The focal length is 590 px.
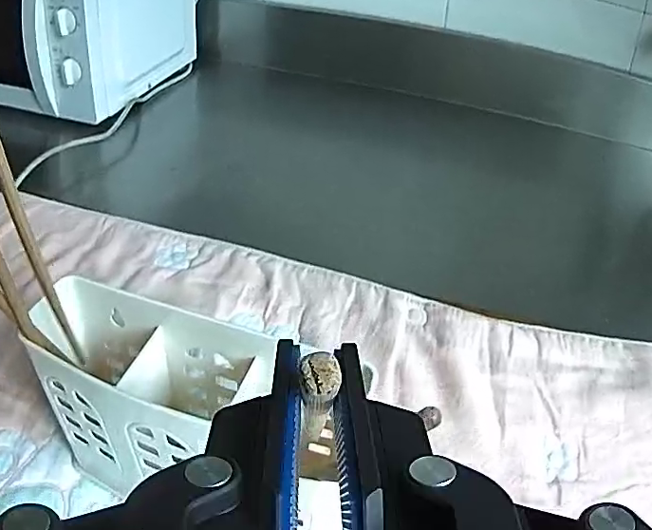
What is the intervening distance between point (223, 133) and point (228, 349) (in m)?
0.555

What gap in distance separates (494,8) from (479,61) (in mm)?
96

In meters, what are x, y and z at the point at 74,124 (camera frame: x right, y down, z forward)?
(-0.381, -0.207, 0.810)

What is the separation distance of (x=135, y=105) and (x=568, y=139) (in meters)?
0.716

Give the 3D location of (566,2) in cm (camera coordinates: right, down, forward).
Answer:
(39.9, -42.1, 83.1)

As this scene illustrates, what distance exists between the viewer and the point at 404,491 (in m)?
0.077

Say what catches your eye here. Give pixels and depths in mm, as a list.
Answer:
- pink cloth (500, 383): 480 mm
- steel counter (454, 175): 775 mm

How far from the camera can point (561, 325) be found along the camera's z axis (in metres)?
0.558

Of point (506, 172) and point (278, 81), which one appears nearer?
point (506, 172)

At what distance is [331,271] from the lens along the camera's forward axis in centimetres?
57.9

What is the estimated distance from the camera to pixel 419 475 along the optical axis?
7.7 centimetres

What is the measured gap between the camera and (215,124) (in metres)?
0.844

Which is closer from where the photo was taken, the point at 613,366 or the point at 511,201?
the point at 613,366

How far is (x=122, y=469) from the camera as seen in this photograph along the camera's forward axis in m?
0.344

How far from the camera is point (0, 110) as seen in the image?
0.848 metres

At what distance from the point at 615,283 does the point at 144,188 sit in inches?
22.58

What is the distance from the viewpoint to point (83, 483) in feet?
1.237

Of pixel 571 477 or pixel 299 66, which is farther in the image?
pixel 299 66
